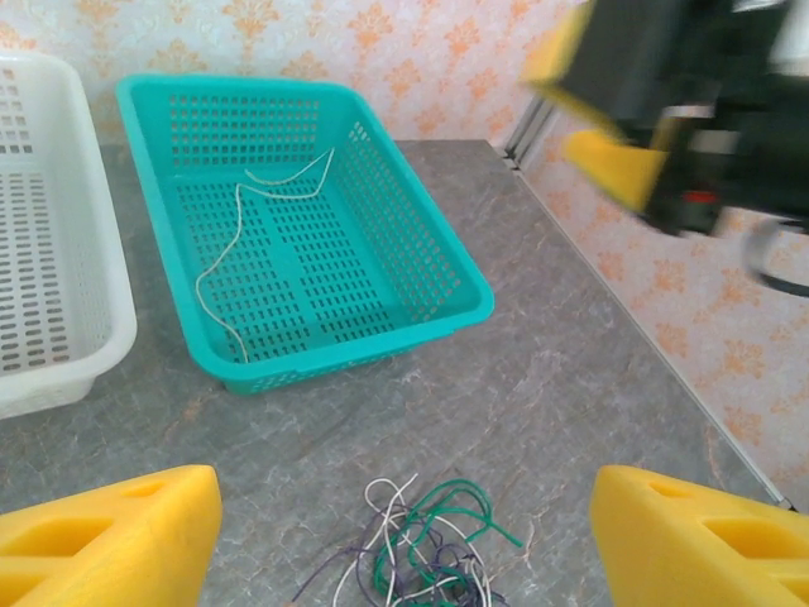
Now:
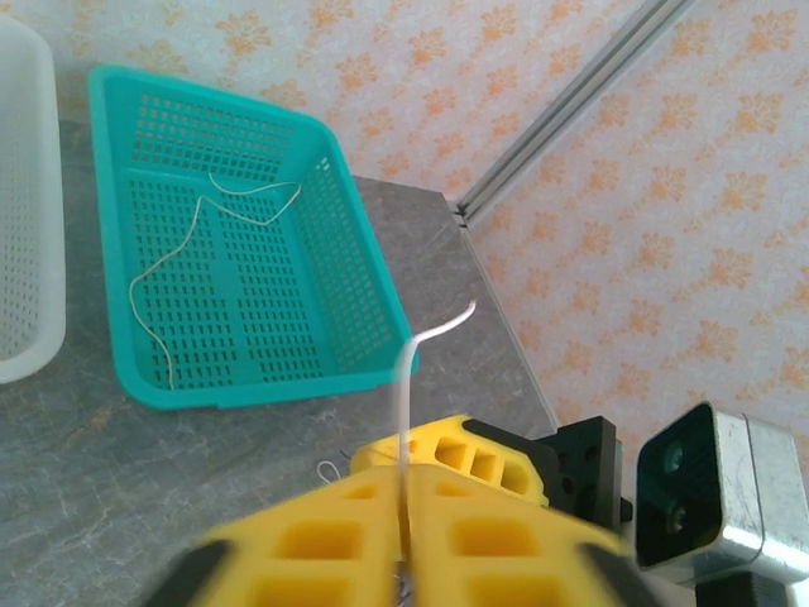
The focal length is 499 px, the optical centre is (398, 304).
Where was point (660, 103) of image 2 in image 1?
out of view
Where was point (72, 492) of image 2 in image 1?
hidden
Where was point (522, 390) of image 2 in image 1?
[614, 320]
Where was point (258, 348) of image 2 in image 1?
[329, 321]
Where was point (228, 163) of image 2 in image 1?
[264, 150]
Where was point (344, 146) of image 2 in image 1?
[375, 110]
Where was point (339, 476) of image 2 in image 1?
[436, 433]
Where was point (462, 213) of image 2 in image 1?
[511, 156]
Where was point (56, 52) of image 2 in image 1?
[85, 78]
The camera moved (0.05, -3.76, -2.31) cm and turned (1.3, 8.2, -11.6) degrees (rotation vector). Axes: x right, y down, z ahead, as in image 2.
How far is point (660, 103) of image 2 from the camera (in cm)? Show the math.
In image 1: out of view, so can't triangulate
Depth ≈ 68.1 cm
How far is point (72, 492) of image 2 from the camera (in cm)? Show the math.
In image 1: hidden, so can't triangulate
Depth ≈ 36.2 cm
